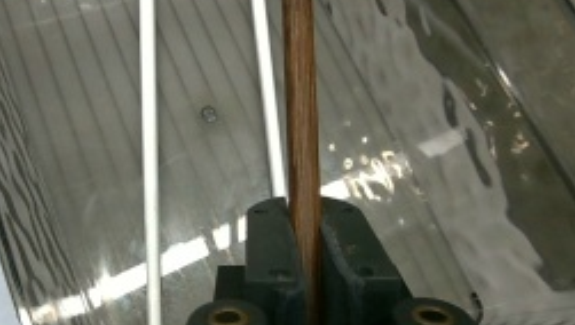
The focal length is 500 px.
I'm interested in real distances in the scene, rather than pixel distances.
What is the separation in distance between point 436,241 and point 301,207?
0.13m

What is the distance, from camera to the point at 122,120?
0.696 ft

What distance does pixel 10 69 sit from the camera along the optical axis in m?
0.21

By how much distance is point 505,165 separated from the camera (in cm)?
17.1

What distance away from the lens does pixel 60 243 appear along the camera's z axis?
0.617ft

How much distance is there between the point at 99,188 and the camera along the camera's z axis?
0.655ft

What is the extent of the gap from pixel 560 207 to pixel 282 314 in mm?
115

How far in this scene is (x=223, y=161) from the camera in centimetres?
21.2

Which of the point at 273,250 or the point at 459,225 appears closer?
the point at 273,250

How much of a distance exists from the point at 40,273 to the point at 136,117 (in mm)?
90

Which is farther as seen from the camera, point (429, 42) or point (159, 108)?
point (159, 108)

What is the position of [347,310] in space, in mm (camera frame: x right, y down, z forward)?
(9, 24, 78)

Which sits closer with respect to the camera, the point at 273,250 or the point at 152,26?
the point at 273,250

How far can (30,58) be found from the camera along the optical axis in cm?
21.6

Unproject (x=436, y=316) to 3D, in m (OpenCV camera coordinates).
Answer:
(0.022, 0.023, 0.072)

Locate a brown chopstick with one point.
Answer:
(301, 90)

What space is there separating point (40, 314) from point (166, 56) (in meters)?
0.14

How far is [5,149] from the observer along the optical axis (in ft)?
0.53
